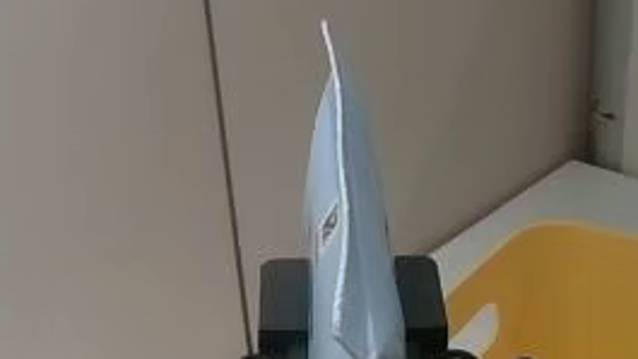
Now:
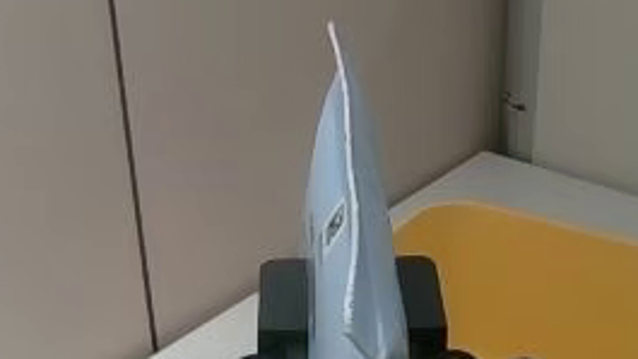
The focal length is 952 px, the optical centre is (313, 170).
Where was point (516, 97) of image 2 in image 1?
[605, 106]
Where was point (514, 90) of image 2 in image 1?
[602, 99]
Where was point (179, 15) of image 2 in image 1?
[272, 33]
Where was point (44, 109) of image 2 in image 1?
[143, 130]
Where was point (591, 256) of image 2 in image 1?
out of view
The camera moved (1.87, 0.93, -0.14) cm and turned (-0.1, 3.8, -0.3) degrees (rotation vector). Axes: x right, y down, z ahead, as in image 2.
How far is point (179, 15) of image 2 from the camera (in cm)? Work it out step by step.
Same point in image 1: (272, 33)
Lens distortion: small
Corrected for the turn = (272, 33) rotated by (0.1, -3.8, 0.3) degrees = (209, 30)
Parallax in x = 209 − 179 = 30 px
Pixels from centre = 209 − 313 = -104 px
Depth = (focal length × move right − pixels from centre × move ahead) ÷ parallax = (952 × 1.87 − (-104) × (-0.14)) ÷ 30 = (1780.24 − 14.56) ÷ 30 = 1765.68 ÷ 30 = 58.9 cm
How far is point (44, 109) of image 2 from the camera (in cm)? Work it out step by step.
Same point in image 1: (143, 130)
Lens distortion: small
Corrected for the turn = (143, 130) rotated by (0.1, -3.8, 0.3) degrees = (77, 127)
Parallax in x = 77 − 44 = 33 px
Pixels from centre = 77 − 313 = -236 px
Depth = (focal length × move right − pixels from centre × move ahead) ÷ parallax = (952 × 1.87 − (-236) × (-0.14)) ÷ 33 = (1780.24 − 33.04) ÷ 33 = 1747.2 ÷ 33 = 52.9 cm
